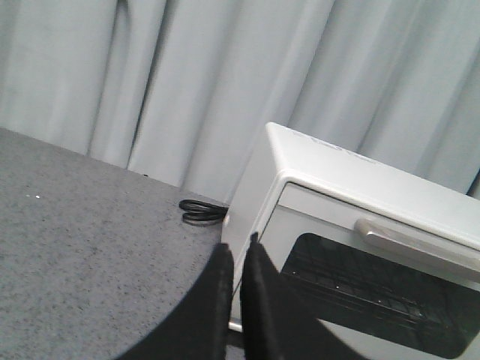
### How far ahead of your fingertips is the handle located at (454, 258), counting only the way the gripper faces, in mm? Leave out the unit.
188

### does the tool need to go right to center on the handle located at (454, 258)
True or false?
True

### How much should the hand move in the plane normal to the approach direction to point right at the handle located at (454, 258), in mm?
right: 197, down: 126

